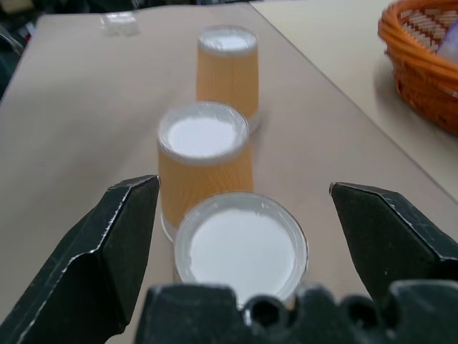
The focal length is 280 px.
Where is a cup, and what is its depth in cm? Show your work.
Pixel: (227, 74)
Endpoints: (197, 79), (257, 79)
Apparent span = 257 − 197 = 60 px
Actual span ≈ 5.5 cm
Depth = focal length × actual span / apparent span = 280 × 5.5 / 60 = 25.7 cm
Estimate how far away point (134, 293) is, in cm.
7.2
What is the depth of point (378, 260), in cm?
7.7
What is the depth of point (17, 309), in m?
0.051
